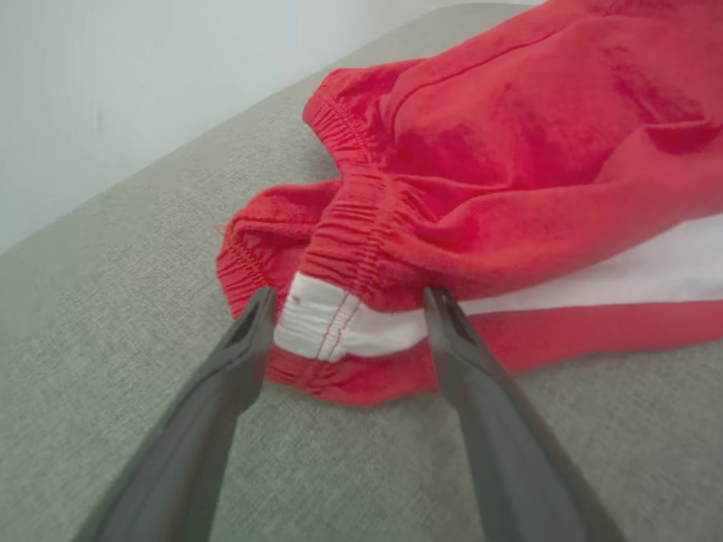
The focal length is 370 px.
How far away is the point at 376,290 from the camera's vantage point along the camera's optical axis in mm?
107

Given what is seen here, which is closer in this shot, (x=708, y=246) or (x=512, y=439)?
(x=512, y=439)

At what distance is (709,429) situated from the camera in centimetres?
11.4

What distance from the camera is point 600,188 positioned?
4.87 inches

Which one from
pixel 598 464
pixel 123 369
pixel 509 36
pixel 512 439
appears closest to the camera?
pixel 512 439

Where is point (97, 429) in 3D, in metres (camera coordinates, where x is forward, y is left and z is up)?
(0.116, 0.090, -0.054)

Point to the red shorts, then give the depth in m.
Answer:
(541,150), 0.144 m

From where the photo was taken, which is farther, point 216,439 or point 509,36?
point 509,36

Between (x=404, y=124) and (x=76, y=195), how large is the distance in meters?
0.39

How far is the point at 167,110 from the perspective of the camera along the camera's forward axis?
0.41 m

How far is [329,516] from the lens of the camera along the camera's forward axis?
99mm

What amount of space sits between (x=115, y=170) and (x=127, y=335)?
338 millimetres

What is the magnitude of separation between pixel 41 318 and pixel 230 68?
1.308 ft

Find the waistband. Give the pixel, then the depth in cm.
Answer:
(323, 324), 10.9 cm

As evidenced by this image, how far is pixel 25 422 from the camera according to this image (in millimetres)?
119

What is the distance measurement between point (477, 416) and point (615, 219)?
88 millimetres

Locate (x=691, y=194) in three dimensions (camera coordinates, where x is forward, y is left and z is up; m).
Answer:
(0.126, -0.112, 0.026)

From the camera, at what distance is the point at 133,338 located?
14.1 cm

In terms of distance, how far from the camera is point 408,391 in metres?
0.12
